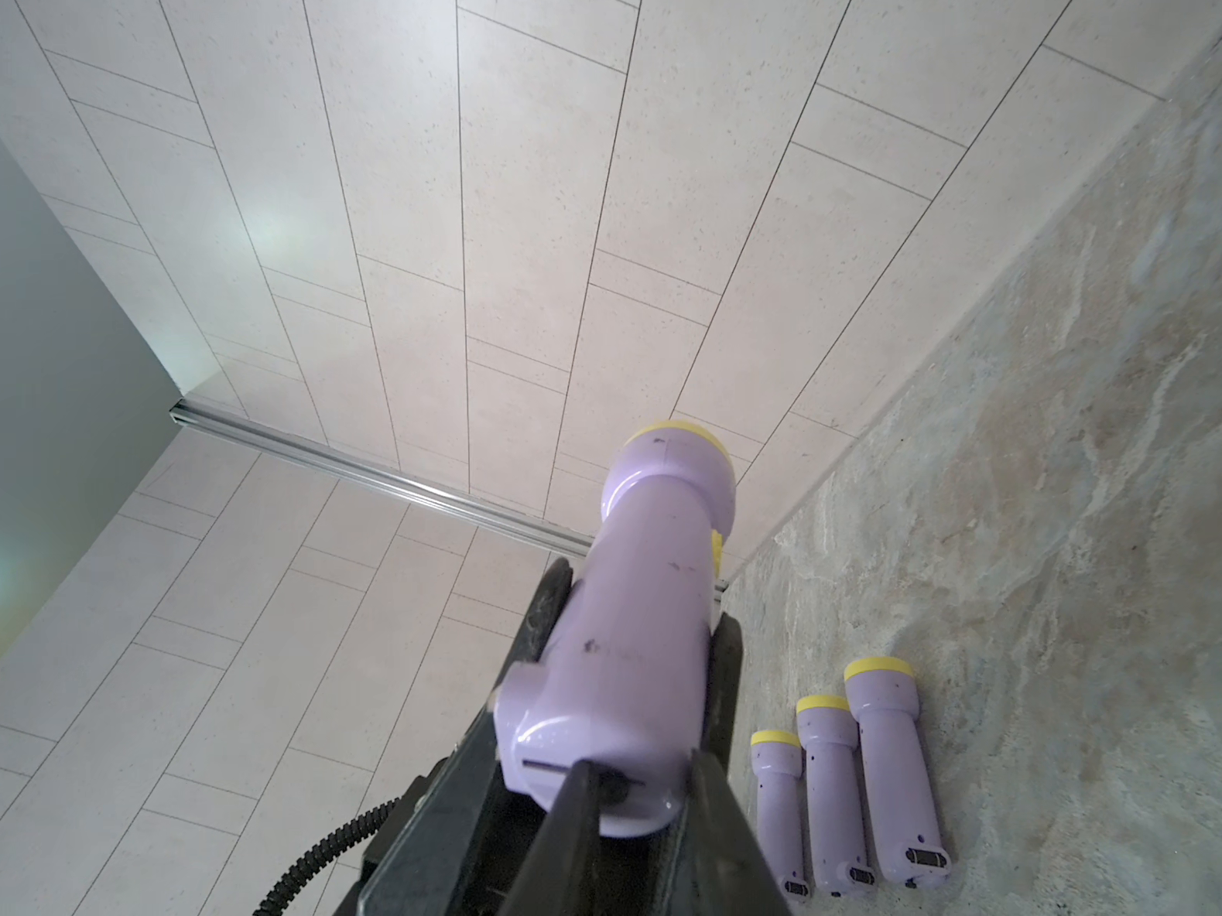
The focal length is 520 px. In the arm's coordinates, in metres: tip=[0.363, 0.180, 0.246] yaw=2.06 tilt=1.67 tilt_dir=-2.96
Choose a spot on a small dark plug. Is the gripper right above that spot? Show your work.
Small dark plug: at (614, 789)
Spot straight below the gripper: (639, 777)
Offset right in the image ~ -0.007 m
Offset up in the image ~ 0.005 m, after correcting for the viewing angle (in raw pixels, the point is below the landing spot)
Image right, in the arm's axes = (cos(yaw), sin(yaw)) = (cos(2.06), sin(2.06)) = (-0.470, 0.883)
Image up, in the arm's axes = (-sin(yaw), cos(yaw)) = (-0.883, -0.470)
Move = offset right * image right + offset up * image up = -0.007 * (-0.470, 0.883) + 0.005 * (-0.883, -0.470) = (-0.001, -0.009) m
Goal = tip + move = (0.363, 0.180) + (-0.001, -0.009) = (0.362, 0.171) m
Distance to move = sqrt((-0.001)**2 + (-0.009)**2) = 0.009 m
Lined up (within 0.02 m)? 0.009 < 0.02, so yes
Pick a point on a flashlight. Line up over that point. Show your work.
Flashlight: at (641, 615)
Spot straight below the gripper: (639, 777)
Offset right in the image ~ 0.019 m
Offset up in the image ~ 0.024 m
Image right, in the arm's axes = (cos(yaw), sin(yaw)) = (cos(2.06), sin(2.06)) = (-0.470, 0.883)
Image up, in the arm's axes = (-sin(yaw), cos(yaw)) = (-0.883, -0.470)
Move = offset right * image right + offset up * image up = 0.019 * (-0.470, 0.883) + 0.024 * (-0.883, -0.470) = (-0.030, 0.005) m
Goal = tip + move = (0.363, 0.180) + (-0.030, 0.005) = (0.333, 0.185) m
Distance to move = sqrt((-0.030)**2 + 0.005**2) = 0.030 m
Lined up before moving (within 0.02 m)? 0.030 >= 0.02, so no
